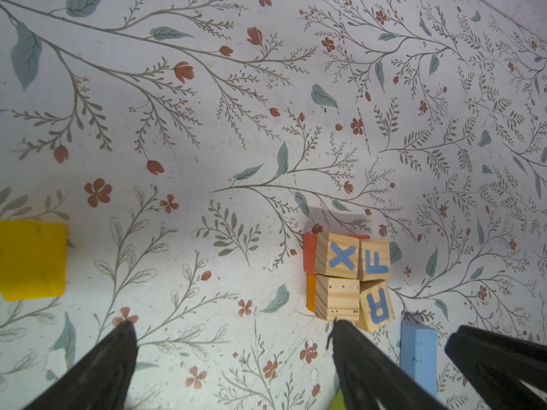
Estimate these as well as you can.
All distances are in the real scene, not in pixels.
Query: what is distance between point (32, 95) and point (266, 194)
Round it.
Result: The 3D distance between point (32, 95) and point (266, 194) comes to 17 cm.
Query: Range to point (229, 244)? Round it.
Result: Point (229, 244) has a depth from the camera of 17 cm.
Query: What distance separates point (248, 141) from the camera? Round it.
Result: The depth of point (248, 141) is 19 cm.
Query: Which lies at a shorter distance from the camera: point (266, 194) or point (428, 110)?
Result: Comparing point (266, 194) with point (428, 110), the nearer to the camera is point (266, 194).
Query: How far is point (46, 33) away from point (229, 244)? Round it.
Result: Measured point to point, point (46, 33) and point (229, 244) are 18 cm apart.
